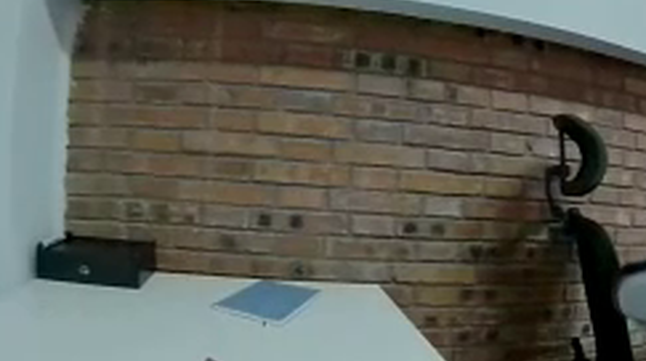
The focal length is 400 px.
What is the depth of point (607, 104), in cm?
100.6
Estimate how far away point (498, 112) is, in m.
0.991
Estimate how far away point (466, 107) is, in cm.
98.6
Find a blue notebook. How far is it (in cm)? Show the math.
Location: (272, 303)
Endpoints: (216, 302), (307, 302)
Span in the image = 307 − 216 = 91 px
True span ≈ 18.5 cm
Depth = focal length × true span ÷ span in the image = 400 × 18.5 ÷ 91 = 81.3 cm
